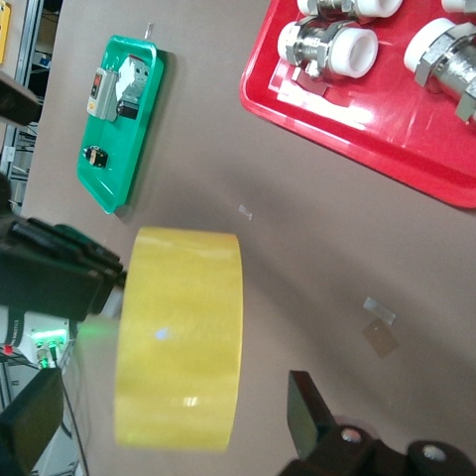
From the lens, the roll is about 5.7 inches away.
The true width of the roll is 1.8 inches.
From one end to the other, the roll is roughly 3.6 inches.
